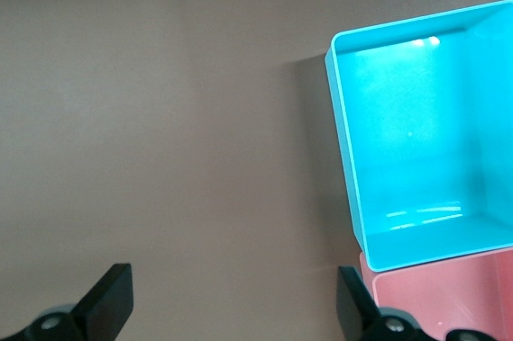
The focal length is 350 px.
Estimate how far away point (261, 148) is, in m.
0.55
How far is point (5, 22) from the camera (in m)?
0.53
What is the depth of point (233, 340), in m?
0.59
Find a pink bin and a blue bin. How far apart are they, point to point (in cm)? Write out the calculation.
Pink bin: at (491, 293), depth ≈ 57.7 cm
Blue bin: at (430, 91), depth ≈ 54.3 cm
Offset across the image ≈ 35.4 cm
Depth offset = 57.7 − 54.3 = 3.4 cm
Total distance = √(offset across the image² + depth offset²) = √(35.4² + 3.4²) = 35.6 cm
